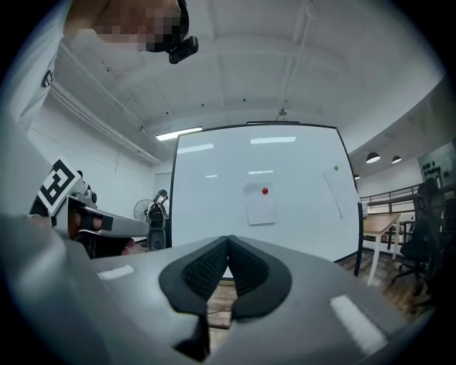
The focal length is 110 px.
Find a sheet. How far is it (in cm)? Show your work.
Pixel: (260, 204)
Edges: (256, 182), (263, 225)
Size in pixels = sqrt((263 - 256)**2 + (225 - 182)**2) = 44 px
Real size ~ 20.9 cm
Depth = focal length * real size / size in pixels = 110 * 20.9 / 44 = 52.2 cm
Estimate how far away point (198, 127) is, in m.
2.10
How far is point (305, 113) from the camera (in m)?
2.45
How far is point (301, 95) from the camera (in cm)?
196.7
